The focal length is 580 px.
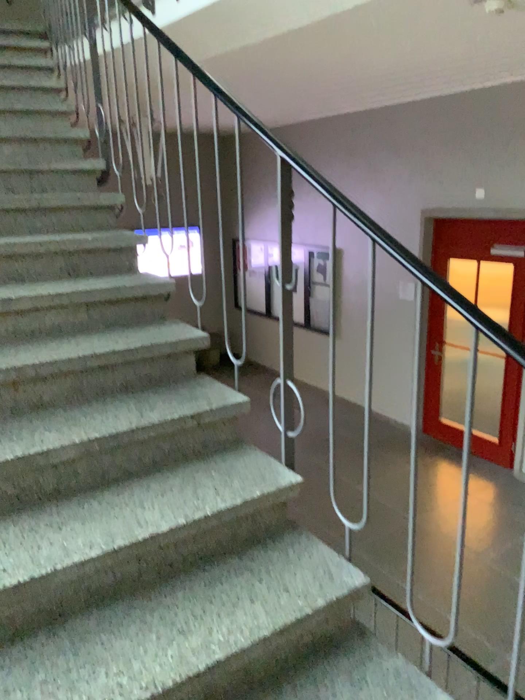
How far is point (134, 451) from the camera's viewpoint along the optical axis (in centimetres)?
172

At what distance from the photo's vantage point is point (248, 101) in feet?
15.3

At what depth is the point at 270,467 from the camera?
1.79m

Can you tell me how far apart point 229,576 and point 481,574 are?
3.26 metres

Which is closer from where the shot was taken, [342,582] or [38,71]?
[342,582]

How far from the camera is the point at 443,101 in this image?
484 cm

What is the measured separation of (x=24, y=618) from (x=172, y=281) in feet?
4.29

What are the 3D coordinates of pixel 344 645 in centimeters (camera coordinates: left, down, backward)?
(-22, 79, -151)

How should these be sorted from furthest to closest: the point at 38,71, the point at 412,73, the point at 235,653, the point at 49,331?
the point at 412,73
the point at 38,71
the point at 49,331
the point at 235,653

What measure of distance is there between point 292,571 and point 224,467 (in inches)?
15.2

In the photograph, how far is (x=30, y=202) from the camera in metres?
2.67

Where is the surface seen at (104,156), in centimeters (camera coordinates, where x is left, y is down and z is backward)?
(79, -94, -294)

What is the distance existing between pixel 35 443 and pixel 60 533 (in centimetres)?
29

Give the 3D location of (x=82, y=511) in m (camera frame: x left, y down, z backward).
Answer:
(0.48, 0.46, -1.57)

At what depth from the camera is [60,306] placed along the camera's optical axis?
7.07 ft

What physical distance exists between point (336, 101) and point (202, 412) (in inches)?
151

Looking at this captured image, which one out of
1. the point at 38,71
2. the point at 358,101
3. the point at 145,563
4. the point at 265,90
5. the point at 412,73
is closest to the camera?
the point at 145,563

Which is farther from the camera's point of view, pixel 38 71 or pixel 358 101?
pixel 358 101

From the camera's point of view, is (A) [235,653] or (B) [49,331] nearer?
(A) [235,653]

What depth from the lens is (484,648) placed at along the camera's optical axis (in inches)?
141

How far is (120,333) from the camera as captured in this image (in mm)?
2150

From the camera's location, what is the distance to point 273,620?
1390 mm

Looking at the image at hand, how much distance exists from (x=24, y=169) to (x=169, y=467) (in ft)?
6.23
